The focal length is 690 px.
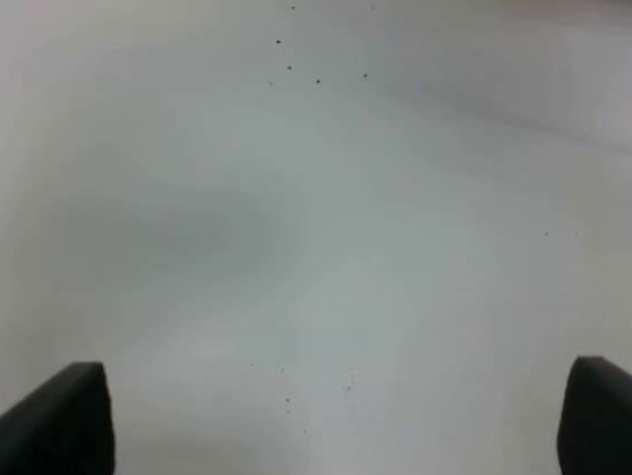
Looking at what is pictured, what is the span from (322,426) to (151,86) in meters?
0.28

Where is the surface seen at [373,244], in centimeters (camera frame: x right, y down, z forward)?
(3.6, 0.4, 42.8)

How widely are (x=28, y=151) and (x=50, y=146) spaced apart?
0.047 feet

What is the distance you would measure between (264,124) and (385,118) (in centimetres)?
8.6

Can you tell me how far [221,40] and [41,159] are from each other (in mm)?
158

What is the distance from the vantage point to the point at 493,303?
0.40 meters

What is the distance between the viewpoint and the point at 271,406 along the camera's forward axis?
369mm

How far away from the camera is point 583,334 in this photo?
1.272 feet

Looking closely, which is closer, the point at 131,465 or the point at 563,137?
the point at 131,465

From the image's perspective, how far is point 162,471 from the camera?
354 millimetres

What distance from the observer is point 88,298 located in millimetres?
409

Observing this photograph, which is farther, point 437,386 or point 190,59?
point 190,59

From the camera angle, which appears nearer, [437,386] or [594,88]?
[437,386]

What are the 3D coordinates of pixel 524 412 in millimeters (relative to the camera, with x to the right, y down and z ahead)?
(109, 91, 364)

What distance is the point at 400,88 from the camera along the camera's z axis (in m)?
0.50

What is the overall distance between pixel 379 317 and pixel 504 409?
8.2cm

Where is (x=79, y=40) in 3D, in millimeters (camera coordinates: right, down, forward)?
(-177, -148, 520)

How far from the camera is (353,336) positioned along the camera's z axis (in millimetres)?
391

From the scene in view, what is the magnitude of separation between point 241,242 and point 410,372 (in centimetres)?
13.2

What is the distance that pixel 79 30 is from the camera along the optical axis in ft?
1.72

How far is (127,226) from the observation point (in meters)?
0.44
